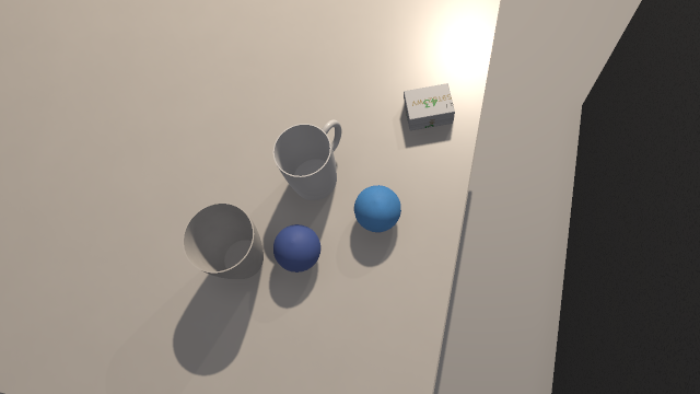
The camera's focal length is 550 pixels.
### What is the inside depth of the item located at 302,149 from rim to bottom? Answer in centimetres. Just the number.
10.2

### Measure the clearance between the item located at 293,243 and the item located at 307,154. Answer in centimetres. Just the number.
4.7

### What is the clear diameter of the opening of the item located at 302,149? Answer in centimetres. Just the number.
7.6

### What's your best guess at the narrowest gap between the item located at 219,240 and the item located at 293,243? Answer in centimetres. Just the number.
1.5

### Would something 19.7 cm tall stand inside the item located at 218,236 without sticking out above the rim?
Nope.

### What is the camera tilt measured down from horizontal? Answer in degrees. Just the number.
69

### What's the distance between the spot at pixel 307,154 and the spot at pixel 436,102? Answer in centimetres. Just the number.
21.0

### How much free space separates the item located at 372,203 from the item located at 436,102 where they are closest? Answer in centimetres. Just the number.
11.3

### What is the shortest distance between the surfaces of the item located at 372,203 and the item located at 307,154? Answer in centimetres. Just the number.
4.4

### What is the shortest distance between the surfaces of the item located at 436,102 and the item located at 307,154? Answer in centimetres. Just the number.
10.3

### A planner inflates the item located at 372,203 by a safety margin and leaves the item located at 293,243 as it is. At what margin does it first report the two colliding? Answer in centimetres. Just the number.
6.0

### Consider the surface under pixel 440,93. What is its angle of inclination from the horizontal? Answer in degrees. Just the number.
0

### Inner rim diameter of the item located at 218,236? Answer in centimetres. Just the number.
9.0

